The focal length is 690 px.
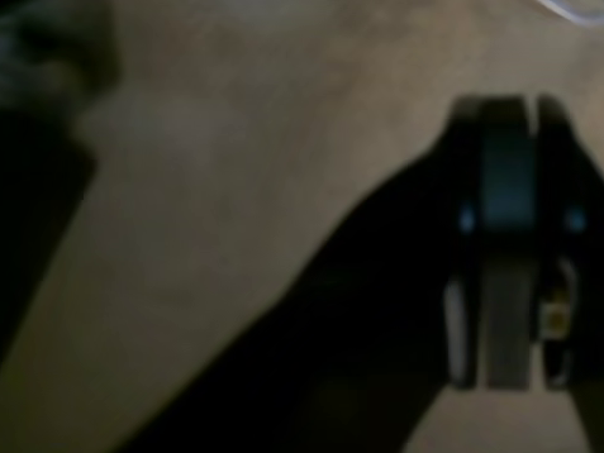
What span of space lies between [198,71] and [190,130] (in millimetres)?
70

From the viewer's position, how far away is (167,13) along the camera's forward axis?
610mm

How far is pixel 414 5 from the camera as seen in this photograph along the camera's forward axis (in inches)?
21.81

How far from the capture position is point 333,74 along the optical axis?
616 millimetres

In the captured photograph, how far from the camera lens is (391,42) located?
1.911ft

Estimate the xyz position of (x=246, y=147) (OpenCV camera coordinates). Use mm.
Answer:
(-48, -76, 695)

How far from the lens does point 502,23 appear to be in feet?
1.789

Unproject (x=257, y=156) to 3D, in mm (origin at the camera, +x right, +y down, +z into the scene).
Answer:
(-38, -68, 702)

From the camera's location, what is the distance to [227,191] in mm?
744

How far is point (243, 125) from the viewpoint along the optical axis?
67.8 cm

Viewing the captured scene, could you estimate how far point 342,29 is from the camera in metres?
0.584

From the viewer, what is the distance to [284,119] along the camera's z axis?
2.176 ft

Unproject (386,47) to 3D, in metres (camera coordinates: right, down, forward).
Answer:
(0.071, -0.153, 0.586)
